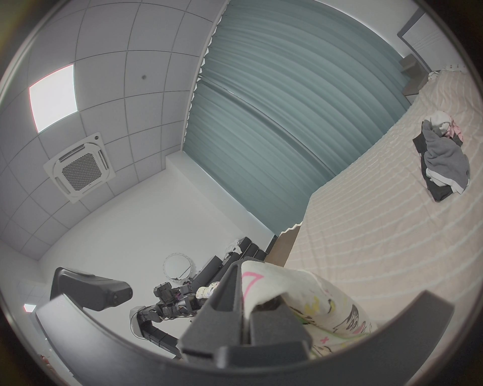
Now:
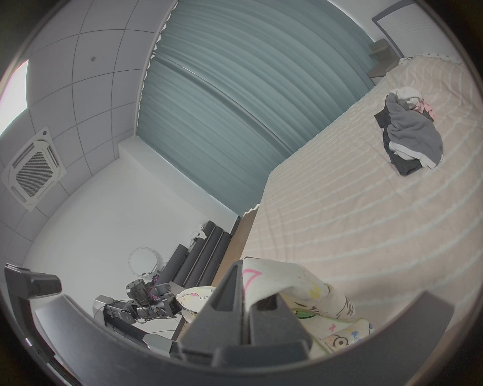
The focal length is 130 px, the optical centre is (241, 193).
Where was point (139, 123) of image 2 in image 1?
[186, 139]
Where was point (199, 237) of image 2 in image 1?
[235, 251]
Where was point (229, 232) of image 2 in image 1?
[264, 250]
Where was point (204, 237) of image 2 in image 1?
[239, 252]
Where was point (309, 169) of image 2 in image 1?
[352, 193]
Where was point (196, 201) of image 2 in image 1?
[235, 216]
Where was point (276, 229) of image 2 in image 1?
[319, 250]
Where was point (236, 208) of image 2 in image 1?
[273, 227]
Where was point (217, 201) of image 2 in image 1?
[255, 218]
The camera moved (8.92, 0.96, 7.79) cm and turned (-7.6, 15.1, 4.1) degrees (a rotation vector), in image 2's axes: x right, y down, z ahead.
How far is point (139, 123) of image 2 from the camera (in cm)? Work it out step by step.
In image 1: (186, 139)
Lens distortion: too large to triangulate
Estimated depth ≈ 198.6 cm
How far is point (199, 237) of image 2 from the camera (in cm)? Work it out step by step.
In image 1: (235, 251)
Lens distortion: small
With the camera's turn undone = (235, 251) rotated by (7.6, -15.1, -4.1) degrees = (204, 235)
Disparity in x = 204 − 199 = 5 px, too small to triangulate
Estimated depth ≈ 207.6 cm
